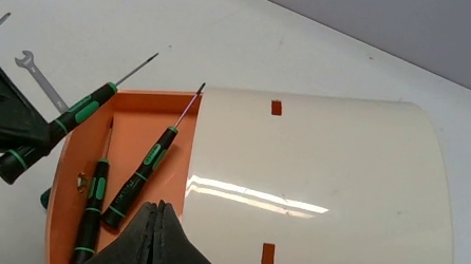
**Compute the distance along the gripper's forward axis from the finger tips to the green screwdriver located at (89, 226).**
9.3 cm.

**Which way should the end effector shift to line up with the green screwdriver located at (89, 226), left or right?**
Left.

